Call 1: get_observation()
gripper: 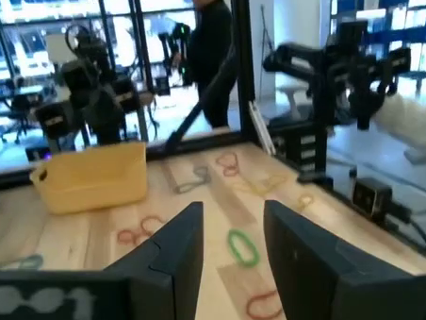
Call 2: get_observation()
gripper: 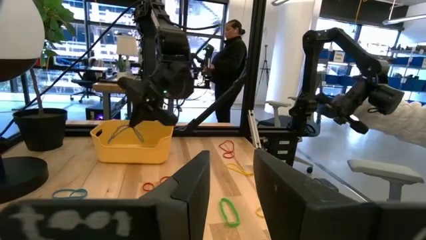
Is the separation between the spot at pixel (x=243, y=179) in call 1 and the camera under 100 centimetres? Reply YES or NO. YES
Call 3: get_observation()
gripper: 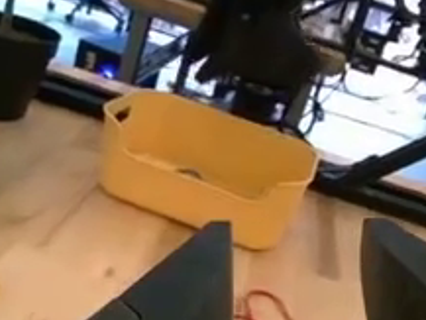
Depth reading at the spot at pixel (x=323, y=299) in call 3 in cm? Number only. 54.9
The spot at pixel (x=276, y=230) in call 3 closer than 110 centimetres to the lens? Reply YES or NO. YES
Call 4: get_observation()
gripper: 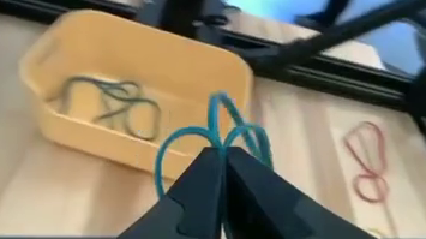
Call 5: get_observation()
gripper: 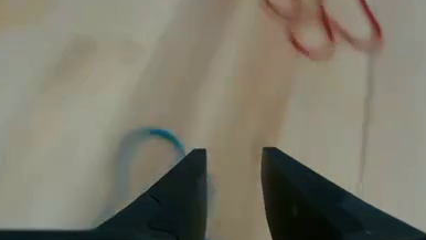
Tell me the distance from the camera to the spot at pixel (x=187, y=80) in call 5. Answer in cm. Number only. 19.3
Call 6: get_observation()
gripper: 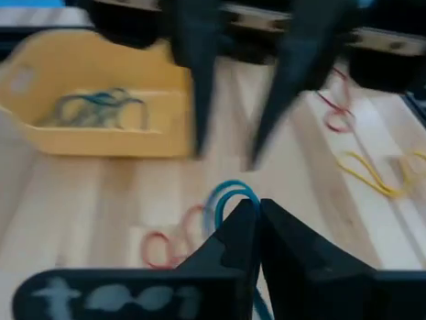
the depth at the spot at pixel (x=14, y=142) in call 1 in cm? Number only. 350.4
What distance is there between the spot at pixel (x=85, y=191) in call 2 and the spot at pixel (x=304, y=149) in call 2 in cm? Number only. 317.8
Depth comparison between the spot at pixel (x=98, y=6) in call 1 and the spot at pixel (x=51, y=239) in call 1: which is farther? spot at pixel (x=98, y=6) in call 1
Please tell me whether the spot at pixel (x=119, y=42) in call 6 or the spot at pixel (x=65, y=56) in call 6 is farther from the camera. spot at pixel (x=65, y=56) in call 6
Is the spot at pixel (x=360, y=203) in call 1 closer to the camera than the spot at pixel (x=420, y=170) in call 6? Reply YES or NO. NO
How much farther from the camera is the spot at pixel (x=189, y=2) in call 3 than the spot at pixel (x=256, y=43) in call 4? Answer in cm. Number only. 163.8
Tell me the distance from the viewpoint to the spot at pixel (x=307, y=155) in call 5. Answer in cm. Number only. 18.3
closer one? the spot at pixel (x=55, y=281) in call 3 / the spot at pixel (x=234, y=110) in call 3 spot at pixel (x=55, y=281) in call 3
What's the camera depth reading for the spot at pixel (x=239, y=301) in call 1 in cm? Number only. 33.0
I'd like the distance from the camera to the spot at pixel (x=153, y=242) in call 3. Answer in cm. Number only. 55.6
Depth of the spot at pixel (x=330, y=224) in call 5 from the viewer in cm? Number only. 6.5
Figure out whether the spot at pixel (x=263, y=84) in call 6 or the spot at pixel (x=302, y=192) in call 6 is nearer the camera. spot at pixel (x=302, y=192) in call 6
